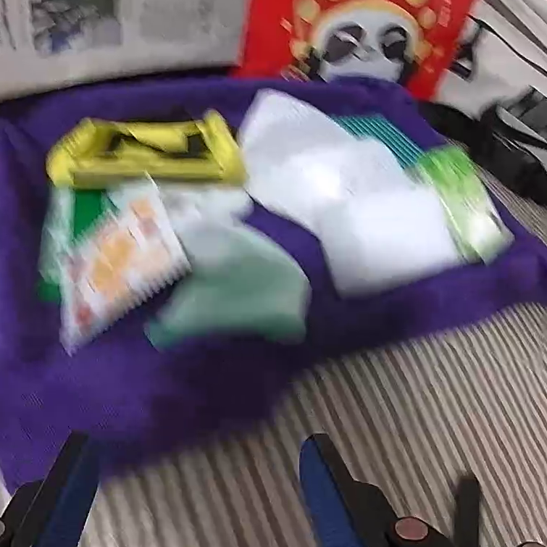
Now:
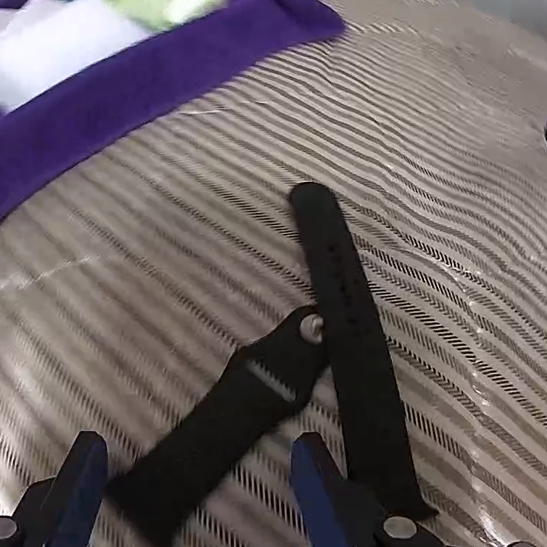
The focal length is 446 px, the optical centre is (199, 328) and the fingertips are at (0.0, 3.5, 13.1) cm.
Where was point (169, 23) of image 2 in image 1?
[470, 248]
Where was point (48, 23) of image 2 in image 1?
[400, 198]
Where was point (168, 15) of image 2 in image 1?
[469, 235]
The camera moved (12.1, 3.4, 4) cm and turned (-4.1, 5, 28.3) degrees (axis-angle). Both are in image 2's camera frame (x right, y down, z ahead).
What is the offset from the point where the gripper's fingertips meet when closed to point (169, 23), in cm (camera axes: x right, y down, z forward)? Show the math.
In image 1: (470, 248)
Lens distortion: too large to triangulate
Depth ≈ 21.7 cm
Right of the camera ≈ -1.7 cm
Down from the camera ≈ -17.9 cm
From the fingertips = (right, down, depth) - fingertips = (-1.7, -17.9, 21.7) - (0.0, 3.5, 13.1) = (-1.7, -21.4, 8.6) cm
Between the fingers? no
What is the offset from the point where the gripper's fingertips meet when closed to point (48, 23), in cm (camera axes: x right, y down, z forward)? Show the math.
In image 1: (400, 198)
Lens distortion: too large to triangulate
Depth ≈ 18.5 cm
Right of the camera ≈ -8.0 cm
Down from the camera ≈ -16.1 cm
From the fingertips = (right, down, depth) - fingertips = (-8.0, -16.1, 18.5) - (0.0, 3.5, 13.1) = (-8.0, -19.6, 5.4) cm
Between the fingers? no
